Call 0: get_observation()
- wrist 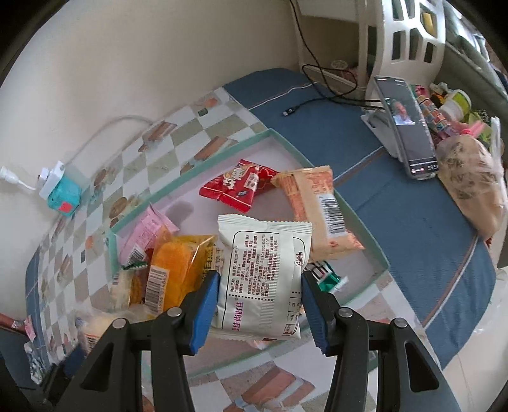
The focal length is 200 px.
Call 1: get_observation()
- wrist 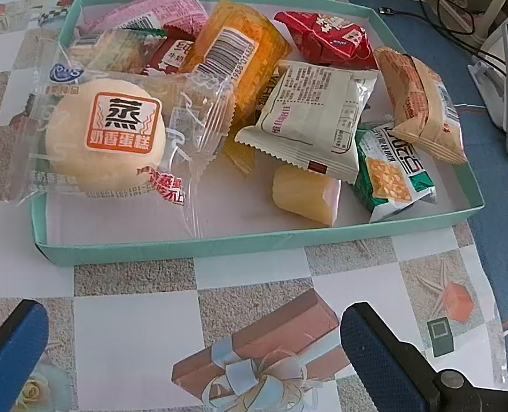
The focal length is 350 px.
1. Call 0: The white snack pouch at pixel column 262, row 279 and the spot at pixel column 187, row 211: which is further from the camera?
the spot at pixel column 187, row 211
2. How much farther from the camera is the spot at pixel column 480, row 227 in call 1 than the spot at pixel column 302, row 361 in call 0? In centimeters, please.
10.0 cm
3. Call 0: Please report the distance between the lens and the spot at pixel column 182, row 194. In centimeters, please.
26.7 cm
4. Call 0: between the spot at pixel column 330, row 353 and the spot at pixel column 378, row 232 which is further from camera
the spot at pixel column 378, row 232
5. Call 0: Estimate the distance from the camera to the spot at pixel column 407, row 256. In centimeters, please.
17.6 cm
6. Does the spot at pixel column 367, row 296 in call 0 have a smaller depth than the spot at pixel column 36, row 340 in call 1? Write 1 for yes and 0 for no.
0
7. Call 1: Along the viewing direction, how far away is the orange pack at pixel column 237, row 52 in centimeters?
18.7 cm
